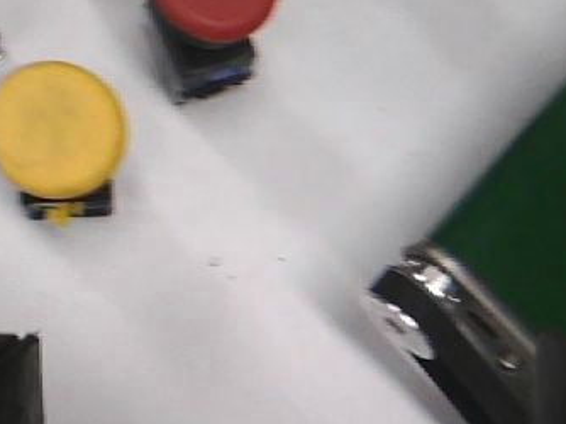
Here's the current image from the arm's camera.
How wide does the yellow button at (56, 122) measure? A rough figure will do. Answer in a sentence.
I'd estimate 4 centimeters.

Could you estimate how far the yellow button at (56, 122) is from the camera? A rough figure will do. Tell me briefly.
Depth: 23 centimeters.

